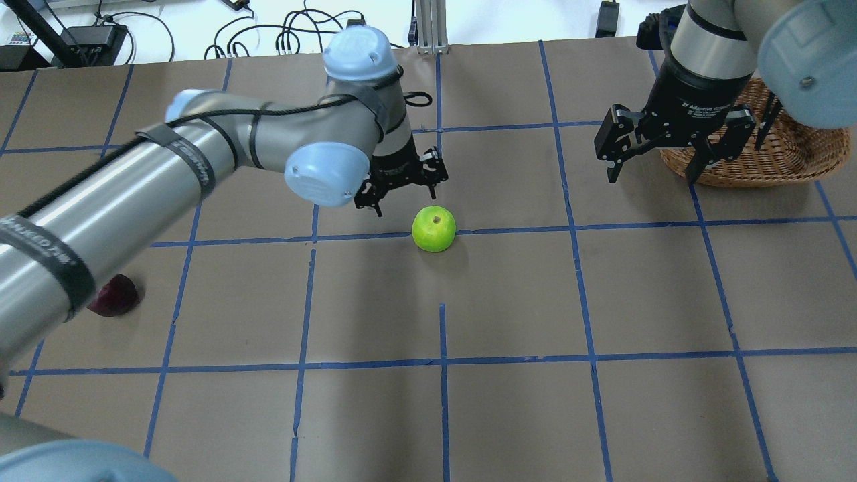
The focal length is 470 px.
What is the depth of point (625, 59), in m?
1.034
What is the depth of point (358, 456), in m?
0.736
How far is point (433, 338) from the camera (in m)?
0.802
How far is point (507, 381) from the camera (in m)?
0.767
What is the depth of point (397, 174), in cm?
64.7
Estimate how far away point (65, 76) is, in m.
1.110
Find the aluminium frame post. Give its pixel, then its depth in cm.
(430, 15), 97.1 cm
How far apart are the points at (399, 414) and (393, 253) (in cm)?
28.2
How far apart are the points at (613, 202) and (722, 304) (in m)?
0.253
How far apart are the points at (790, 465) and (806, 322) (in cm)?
23.4
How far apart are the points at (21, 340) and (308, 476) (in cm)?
52.3
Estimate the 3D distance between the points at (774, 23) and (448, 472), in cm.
67.5
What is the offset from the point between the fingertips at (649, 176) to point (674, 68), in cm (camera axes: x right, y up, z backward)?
-4.0, 8.2, 13.5
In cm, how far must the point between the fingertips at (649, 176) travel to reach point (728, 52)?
20.5
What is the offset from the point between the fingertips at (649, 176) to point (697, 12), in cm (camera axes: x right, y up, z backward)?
-5.1, 10.6, 19.1
